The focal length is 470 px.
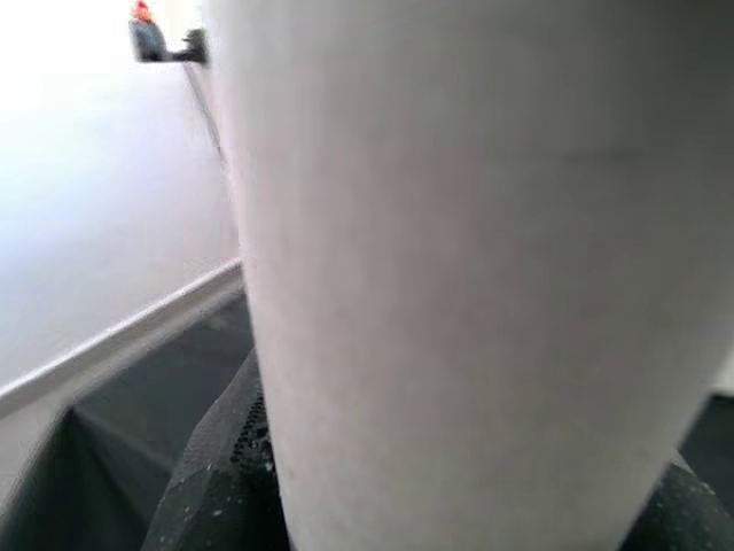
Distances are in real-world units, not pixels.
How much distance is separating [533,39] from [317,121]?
0.023 m

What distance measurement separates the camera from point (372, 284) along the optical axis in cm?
5.1

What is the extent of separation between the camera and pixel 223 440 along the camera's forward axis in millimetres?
65

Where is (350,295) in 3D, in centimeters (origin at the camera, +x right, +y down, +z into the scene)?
(-0.3, 0.2, 5.3)

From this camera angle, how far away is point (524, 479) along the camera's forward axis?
57 mm

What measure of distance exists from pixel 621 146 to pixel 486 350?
25 mm

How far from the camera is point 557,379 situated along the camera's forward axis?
0.052 metres

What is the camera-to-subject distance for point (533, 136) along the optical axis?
1.84 inches

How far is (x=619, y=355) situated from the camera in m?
0.051

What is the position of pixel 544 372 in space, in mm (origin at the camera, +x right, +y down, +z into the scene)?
(19, 11, 51)

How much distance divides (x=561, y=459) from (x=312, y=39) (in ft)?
0.183

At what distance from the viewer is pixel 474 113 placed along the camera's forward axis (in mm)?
47

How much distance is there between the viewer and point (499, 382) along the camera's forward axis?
5.2cm

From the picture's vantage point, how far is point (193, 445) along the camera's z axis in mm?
66

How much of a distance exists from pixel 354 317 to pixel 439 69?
2.8cm

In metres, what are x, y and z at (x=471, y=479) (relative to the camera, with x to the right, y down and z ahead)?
(0.012, 0.025, 0.058)

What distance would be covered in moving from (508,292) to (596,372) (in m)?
0.014
